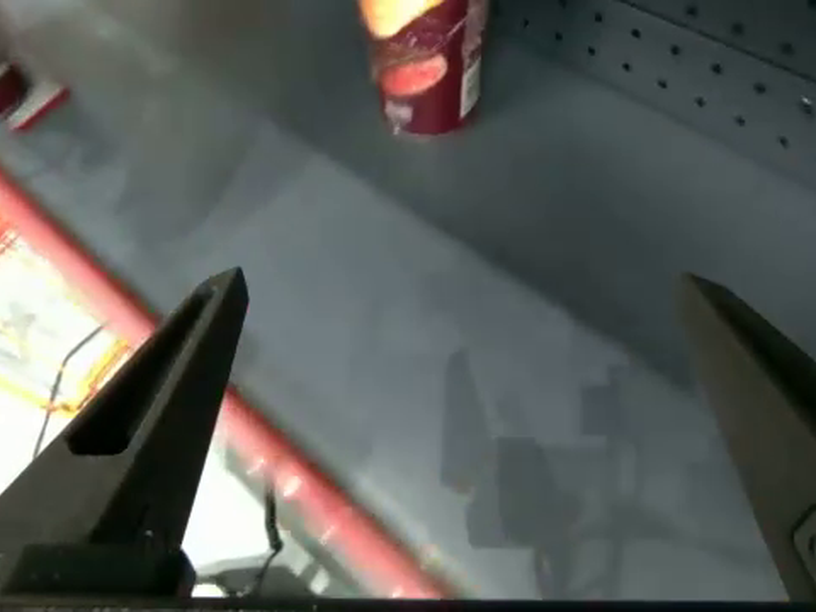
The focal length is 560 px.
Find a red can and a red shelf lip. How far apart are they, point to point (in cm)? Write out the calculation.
Red can: pixel (424, 31), depth: about 29.0 cm
Red shelf lip: pixel (356, 536), depth: about 28.0 cm
Difference across the image: about 26.3 cm
Depth difference = 29.0 - 28.0 = 1.0 cm
Distance = sqrt(difference across the image^2 + depth difference^2) = sqrt(26.3^2 + 1.0^2) = 26.3 cm
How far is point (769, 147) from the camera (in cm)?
32.5
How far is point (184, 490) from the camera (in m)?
0.09
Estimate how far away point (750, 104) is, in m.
0.31
